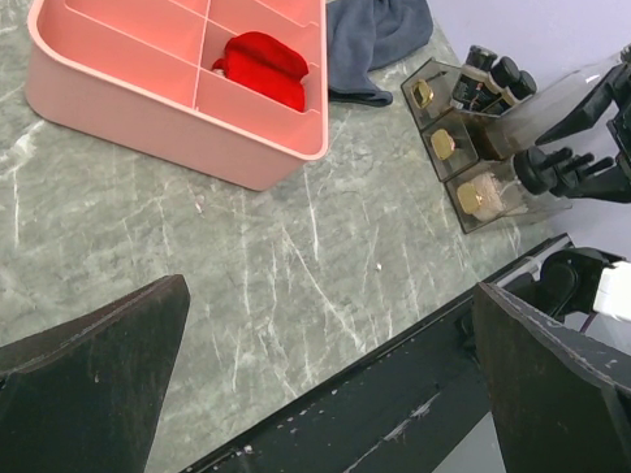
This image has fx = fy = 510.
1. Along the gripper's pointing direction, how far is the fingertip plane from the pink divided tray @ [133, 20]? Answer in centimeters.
around 33.9 cm
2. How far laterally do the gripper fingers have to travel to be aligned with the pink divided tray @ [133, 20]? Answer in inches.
left by 7.4 in
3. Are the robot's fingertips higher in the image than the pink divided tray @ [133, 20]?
no
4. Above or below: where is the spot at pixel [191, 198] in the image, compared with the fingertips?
above
